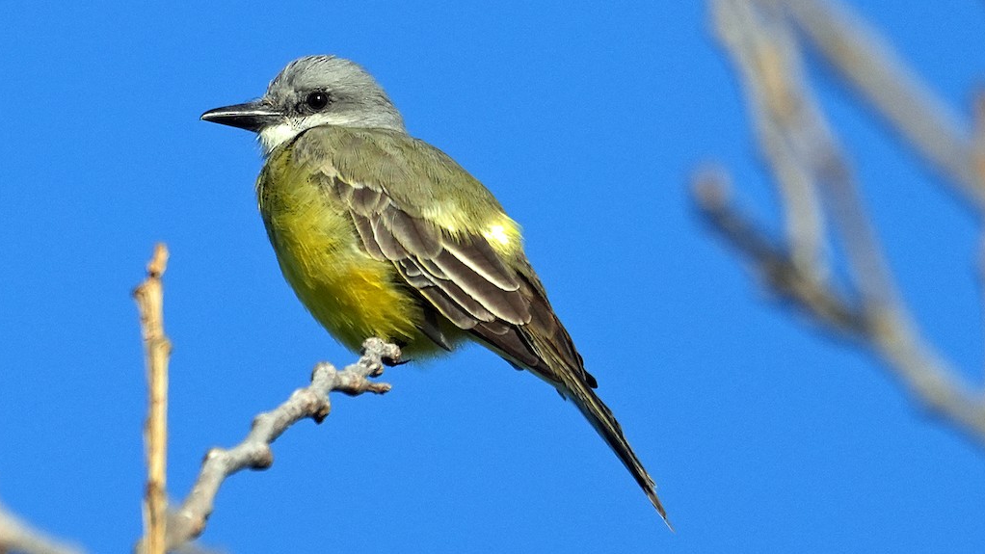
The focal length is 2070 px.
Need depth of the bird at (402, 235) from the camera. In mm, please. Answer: About 657 millimetres.
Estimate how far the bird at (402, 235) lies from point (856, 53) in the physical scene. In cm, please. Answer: About 37.3 centimetres.
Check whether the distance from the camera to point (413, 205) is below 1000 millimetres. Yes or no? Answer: Yes.
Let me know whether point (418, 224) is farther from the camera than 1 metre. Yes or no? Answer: No.
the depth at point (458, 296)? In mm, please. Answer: About 646 millimetres.
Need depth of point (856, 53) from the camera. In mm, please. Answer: About 289 millimetres.
